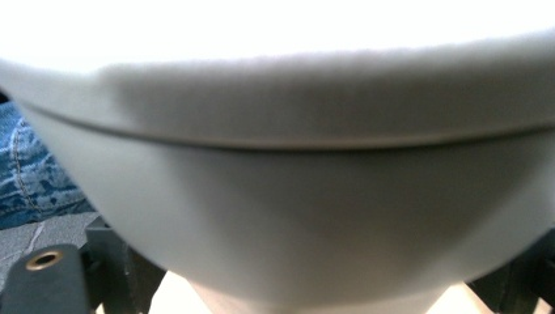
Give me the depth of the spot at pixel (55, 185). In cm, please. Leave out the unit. 21.8
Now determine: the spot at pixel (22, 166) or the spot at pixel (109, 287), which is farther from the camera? spot at pixel (22, 166)
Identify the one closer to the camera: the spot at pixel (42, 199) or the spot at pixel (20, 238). spot at pixel (42, 199)
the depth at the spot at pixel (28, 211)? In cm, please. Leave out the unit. 22.6
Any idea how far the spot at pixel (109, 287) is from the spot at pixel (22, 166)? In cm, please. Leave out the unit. 18.9
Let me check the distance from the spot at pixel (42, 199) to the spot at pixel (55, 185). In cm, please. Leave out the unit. 1.8
